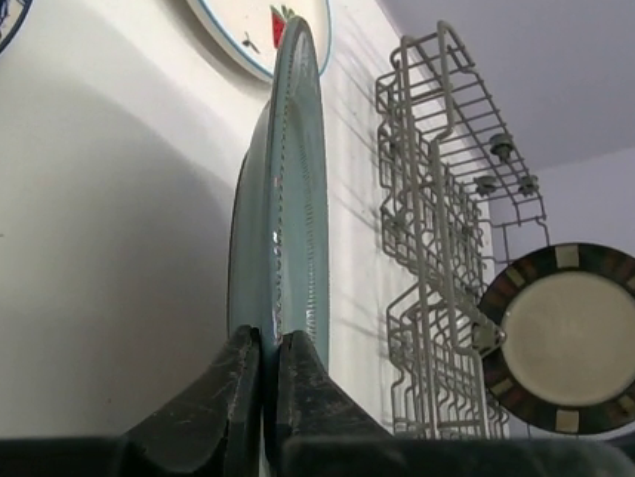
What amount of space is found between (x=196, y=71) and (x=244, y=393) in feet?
0.923

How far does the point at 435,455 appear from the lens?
3.4 cm

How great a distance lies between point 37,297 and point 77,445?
20.8cm

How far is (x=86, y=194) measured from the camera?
0.837 ft

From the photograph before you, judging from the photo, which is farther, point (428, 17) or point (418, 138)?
point (428, 17)

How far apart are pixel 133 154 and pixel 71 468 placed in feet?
0.880

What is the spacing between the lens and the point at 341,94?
529 millimetres

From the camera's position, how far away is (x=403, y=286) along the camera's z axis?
559 mm

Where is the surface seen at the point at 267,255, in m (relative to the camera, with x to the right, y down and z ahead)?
(-0.013, 0.004, 0.144)

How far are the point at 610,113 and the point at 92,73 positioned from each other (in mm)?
808

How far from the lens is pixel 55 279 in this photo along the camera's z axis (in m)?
0.232

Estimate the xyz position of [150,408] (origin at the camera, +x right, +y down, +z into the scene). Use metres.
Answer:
(-0.077, 0.078, 0.258)

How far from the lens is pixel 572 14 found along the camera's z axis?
2.383 ft

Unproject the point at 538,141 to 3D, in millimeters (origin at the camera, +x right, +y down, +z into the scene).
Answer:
(348, -152, 937)

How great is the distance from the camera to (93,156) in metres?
0.263

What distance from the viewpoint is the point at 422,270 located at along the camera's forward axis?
1.672 ft

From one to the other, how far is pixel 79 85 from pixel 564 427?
1.960 ft

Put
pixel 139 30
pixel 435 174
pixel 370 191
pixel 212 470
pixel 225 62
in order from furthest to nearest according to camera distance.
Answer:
pixel 435 174 > pixel 370 191 > pixel 225 62 > pixel 139 30 > pixel 212 470

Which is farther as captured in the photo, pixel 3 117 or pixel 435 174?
pixel 435 174

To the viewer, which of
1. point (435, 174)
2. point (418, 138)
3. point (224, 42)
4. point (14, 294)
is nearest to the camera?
point (14, 294)

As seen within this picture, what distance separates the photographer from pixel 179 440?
7.7 cm

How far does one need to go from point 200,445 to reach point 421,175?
23.14 inches

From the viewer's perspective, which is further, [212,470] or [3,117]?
[3,117]
